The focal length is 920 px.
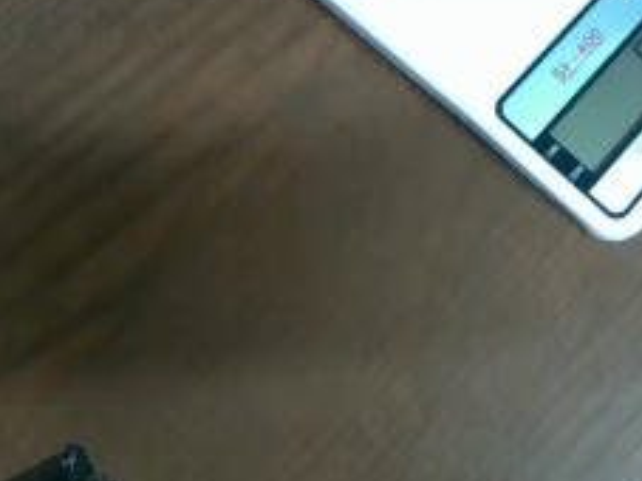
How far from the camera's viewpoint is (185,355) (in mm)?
316

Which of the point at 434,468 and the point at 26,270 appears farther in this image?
the point at 26,270

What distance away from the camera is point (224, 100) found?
1.084 ft

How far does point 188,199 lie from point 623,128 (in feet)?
0.483

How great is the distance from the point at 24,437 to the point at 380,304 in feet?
0.388

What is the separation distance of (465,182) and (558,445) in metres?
0.092

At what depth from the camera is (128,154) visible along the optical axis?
333 mm

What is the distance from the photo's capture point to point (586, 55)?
0.953 ft

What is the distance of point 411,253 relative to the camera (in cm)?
30.9

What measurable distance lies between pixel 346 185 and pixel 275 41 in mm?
58

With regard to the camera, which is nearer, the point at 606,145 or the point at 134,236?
the point at 606,145

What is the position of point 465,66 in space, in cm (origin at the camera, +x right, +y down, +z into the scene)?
(4.7, -5.7, 29.5)

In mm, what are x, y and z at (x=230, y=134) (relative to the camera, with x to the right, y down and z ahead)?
(-29, -37, 328)

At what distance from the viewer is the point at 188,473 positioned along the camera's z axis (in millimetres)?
309

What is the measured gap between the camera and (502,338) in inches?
11.77

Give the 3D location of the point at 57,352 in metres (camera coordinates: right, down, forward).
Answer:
(-0.081, 0.035, 0.324)

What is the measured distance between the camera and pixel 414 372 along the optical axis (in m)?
0.302

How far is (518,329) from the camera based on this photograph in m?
0.299

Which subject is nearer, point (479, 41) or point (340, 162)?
point (479, 41)

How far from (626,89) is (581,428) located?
112 millimetres

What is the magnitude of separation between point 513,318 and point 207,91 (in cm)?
13.1
